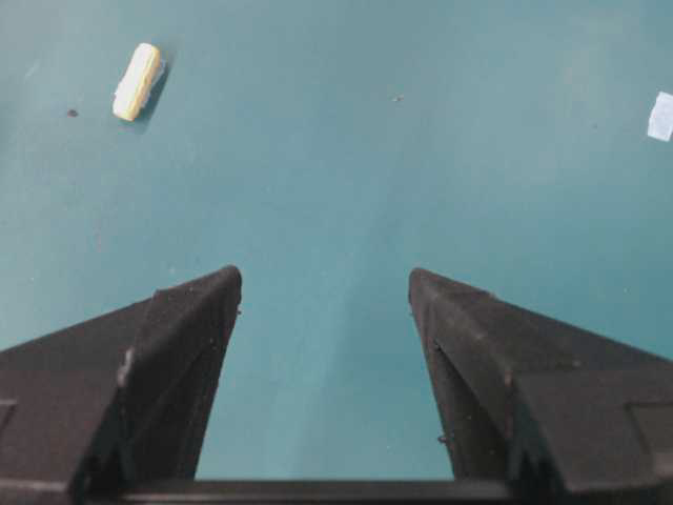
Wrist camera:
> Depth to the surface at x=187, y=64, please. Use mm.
approx. 217 mm
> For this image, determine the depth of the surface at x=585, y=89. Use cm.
approx. 23.8 cm
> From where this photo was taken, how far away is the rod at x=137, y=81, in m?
approx. 0.208 m
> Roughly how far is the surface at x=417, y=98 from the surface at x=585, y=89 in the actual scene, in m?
approx. 0.061 m
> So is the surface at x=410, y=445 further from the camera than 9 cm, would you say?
yes
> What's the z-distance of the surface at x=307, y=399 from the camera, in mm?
approx. 215 mm
